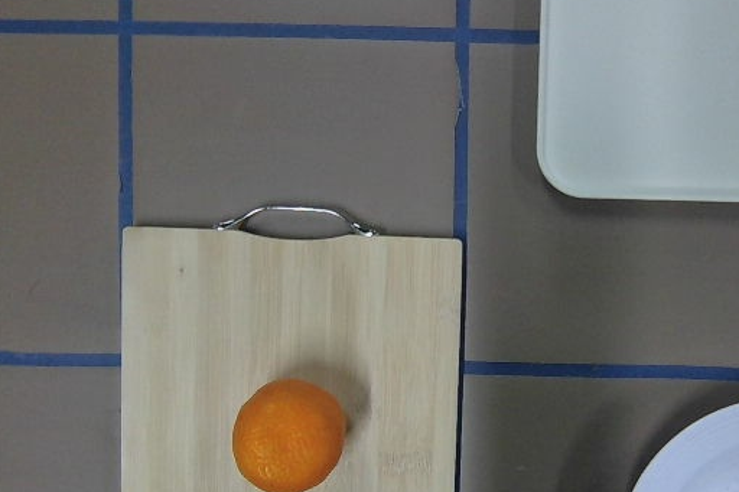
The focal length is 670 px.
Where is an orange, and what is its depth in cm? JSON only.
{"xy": [289, 427], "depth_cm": 41.6}
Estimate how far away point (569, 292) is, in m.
0.489
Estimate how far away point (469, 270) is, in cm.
48.8
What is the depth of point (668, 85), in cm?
47.5
